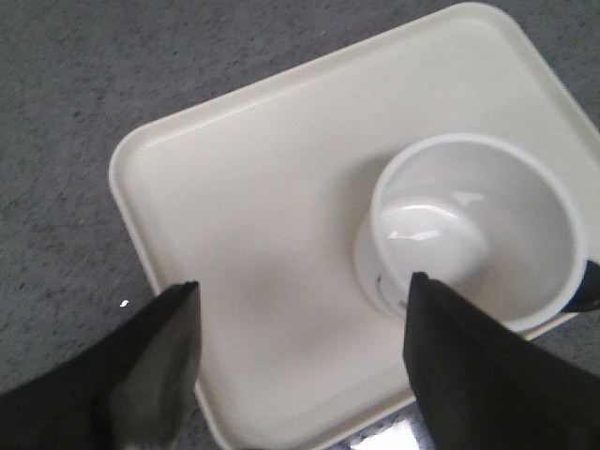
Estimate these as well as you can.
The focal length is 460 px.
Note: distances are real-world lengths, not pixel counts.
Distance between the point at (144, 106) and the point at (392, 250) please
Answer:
190 mm
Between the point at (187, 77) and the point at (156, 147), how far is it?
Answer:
57 mm
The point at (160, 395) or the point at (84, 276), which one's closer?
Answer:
the point at (160, 395)
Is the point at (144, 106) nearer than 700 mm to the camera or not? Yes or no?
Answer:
yes
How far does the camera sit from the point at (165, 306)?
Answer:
99 mm
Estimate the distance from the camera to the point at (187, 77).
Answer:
320 mm
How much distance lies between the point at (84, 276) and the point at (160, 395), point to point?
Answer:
214 mm
